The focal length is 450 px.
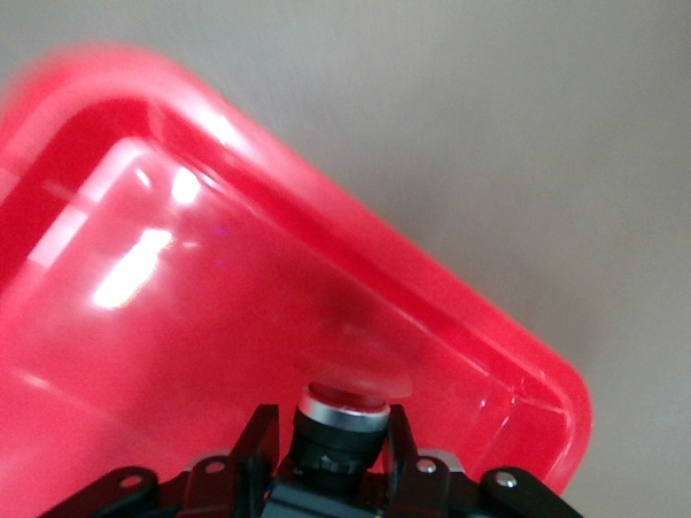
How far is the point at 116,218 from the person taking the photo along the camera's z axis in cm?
17.3

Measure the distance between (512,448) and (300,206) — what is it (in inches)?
6.15

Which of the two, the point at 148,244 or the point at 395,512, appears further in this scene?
the point at 148,244

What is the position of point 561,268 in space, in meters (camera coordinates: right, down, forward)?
(0.111, 0.005, 0.224)

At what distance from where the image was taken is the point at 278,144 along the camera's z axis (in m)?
0.16

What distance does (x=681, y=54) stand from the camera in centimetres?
23.0

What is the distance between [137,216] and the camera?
17.5 centimetres

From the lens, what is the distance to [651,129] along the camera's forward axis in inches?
9.04

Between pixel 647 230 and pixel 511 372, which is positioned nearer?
pixel 511 372

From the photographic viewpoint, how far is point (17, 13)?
0.525 feet

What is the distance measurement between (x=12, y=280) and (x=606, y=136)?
27.2 cm

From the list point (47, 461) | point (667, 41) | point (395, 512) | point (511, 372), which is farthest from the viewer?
point (667, 41)

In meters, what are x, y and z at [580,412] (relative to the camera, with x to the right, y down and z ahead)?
(0.107, 0.070, 0.197)

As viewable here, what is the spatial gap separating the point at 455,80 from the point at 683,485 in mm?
271

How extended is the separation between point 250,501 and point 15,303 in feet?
0.39

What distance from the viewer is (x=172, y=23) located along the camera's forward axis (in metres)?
0.17

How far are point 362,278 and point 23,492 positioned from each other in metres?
0.16

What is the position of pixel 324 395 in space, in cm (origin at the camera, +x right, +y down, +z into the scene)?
(-0.6, 4.2, 13.7)

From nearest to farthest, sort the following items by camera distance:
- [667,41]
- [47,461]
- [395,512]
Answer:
[395,512], [47,461], [667,41]

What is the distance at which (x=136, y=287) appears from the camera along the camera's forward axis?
6.98 inches

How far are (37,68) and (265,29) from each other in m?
0.08

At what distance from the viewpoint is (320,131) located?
0.620ft

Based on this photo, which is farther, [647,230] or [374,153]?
[647,230]
